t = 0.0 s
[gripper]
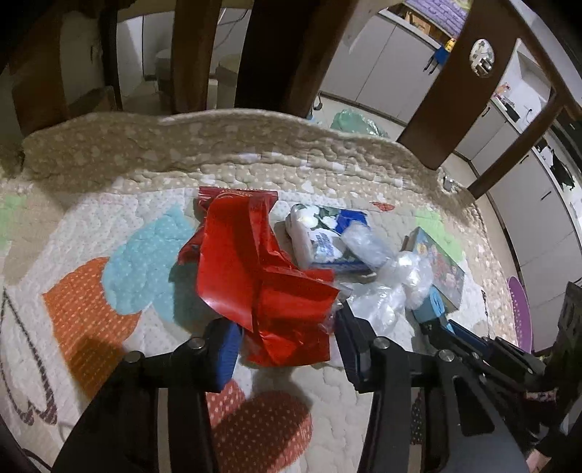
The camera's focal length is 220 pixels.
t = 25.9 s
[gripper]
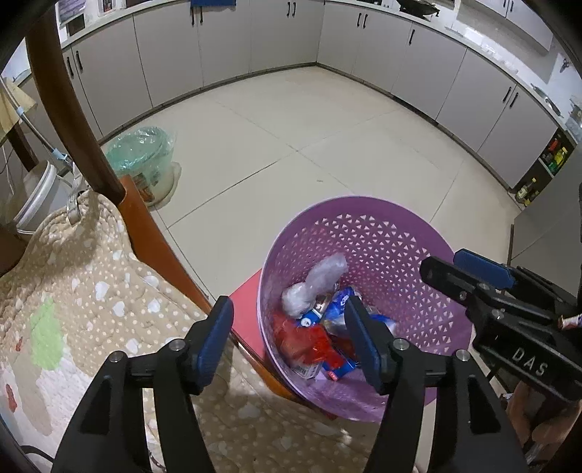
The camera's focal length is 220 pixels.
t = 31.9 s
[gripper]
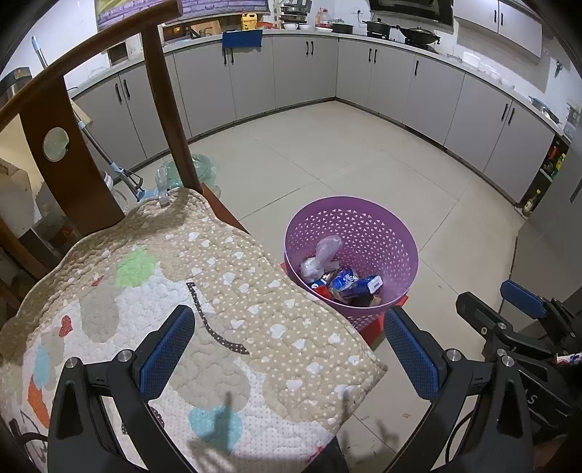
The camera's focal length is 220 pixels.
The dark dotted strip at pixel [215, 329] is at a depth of 23.2 centimetres.
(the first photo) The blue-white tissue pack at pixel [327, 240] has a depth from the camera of 15.0 centimetres.
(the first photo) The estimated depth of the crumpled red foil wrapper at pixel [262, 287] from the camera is 9.9 centimetres.
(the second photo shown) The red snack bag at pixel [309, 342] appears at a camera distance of 28.0 centimetres.
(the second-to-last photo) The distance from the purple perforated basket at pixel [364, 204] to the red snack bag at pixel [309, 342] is 19.1 centimetres.
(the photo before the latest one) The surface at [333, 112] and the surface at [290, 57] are 88.2 centimetres apart.
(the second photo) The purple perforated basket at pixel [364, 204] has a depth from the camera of 22.9 centimetres.
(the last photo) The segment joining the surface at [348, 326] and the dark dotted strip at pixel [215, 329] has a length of 14.8 centimetres.
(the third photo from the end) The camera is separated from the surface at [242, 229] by 9.7 centimetres.
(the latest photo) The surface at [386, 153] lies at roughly 130.4 centimetres from the camera.
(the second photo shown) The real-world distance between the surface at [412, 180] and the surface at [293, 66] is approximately 149.4 centimetres.
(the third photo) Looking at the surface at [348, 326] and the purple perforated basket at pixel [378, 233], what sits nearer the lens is the surface at [348, 326].
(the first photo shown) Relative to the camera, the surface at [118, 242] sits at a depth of 13.9 centimetres.
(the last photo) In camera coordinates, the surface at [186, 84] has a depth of 107.9 centimetres.
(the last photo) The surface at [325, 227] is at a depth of 42.9 centimetres.
